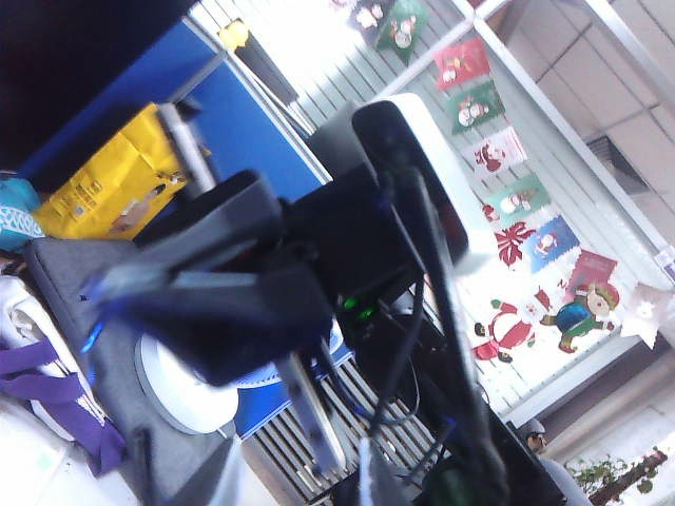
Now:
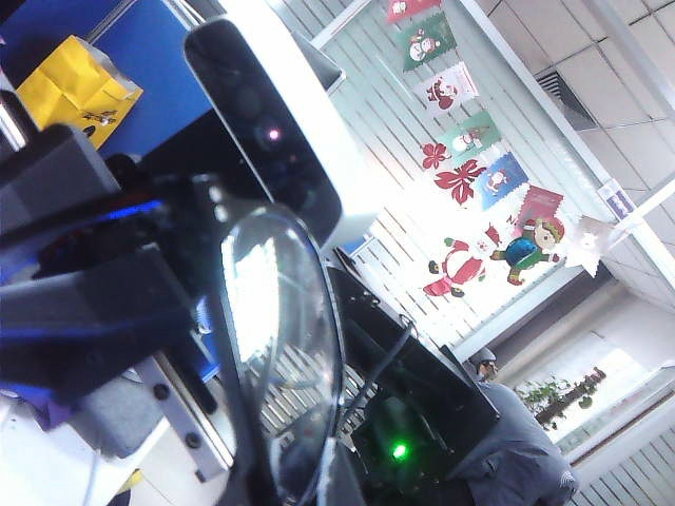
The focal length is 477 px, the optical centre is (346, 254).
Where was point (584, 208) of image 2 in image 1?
[640, 274]
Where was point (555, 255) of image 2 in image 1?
[609, 323]
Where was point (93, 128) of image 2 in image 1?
[163, 186]
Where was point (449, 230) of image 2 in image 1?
[497, 291]
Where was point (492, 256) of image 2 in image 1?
[541, 321]
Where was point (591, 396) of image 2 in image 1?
[650, 480]
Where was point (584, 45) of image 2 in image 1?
[635, 112]
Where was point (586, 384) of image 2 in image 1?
[645, 465]
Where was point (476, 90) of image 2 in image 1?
[524, 153]
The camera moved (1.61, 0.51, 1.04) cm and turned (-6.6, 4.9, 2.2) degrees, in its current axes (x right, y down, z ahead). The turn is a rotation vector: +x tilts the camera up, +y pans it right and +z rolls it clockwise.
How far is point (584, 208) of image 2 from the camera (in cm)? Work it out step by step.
In image 1: (640, 274)
Lens distortion: small
With the camera's turn undone = (640, 274) rotated by (6.6, -4.9, -2.2) degrees = (587, 209)
Disparity in x = 587 - 584 = 3 px, too small to triangulate
Depth ≈ 208.1 cm
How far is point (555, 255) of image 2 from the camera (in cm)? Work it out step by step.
In image 1: (609, 323)
Lens distortion: small
With the camera's turn undone = (609, 323) rotated by (6.6, -4.9, -2.2) degrees = (557, 257)
Disparity in x = 557 - 555 = 2 px, too small to triangulate
Depth ≈ 208.8 cm
